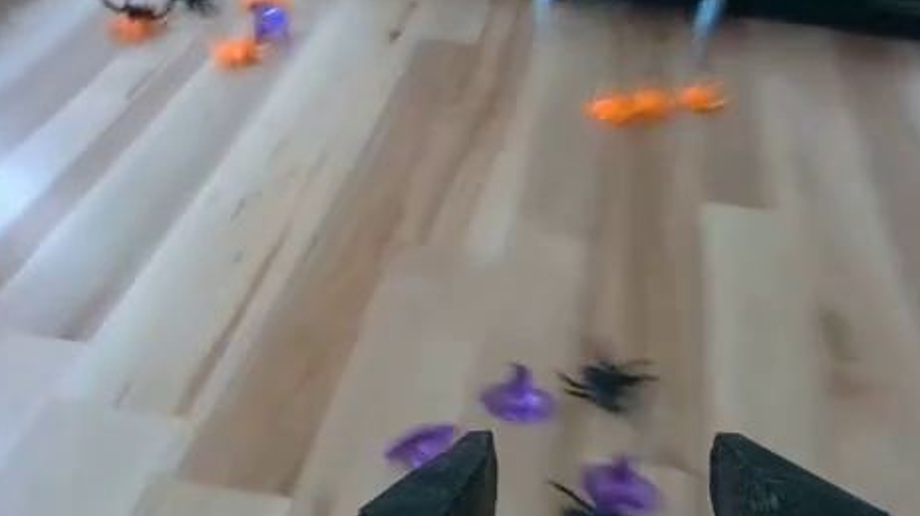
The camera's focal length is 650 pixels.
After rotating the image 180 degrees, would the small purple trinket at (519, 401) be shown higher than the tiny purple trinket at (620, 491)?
No.
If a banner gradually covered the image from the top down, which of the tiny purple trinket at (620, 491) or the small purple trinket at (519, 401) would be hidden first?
The small purple trinket.
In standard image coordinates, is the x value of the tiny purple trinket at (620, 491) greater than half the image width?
Yes.
